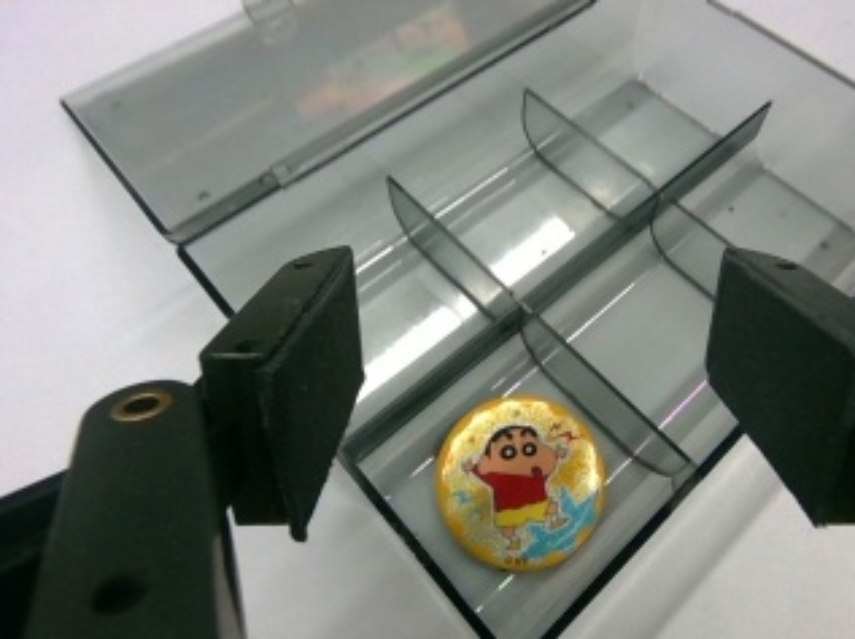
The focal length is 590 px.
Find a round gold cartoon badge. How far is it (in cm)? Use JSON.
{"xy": [519, 457], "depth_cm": 15.2}
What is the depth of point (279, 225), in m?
0.201
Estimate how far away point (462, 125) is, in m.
0.224
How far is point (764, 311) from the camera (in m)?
0.089
